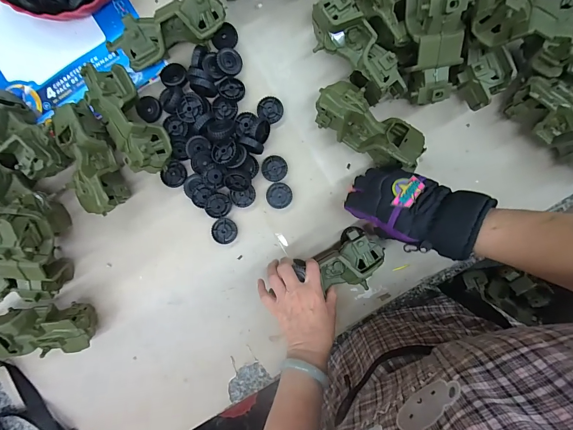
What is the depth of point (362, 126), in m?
0.452
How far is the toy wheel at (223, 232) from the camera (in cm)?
53.6
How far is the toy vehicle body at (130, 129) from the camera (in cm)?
48.5
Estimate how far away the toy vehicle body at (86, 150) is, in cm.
50.7
